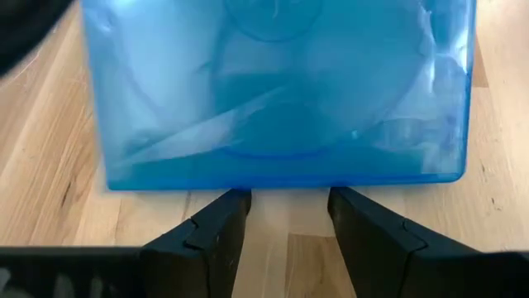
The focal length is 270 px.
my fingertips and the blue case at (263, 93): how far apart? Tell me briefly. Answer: About 4.4 cm straight-line.
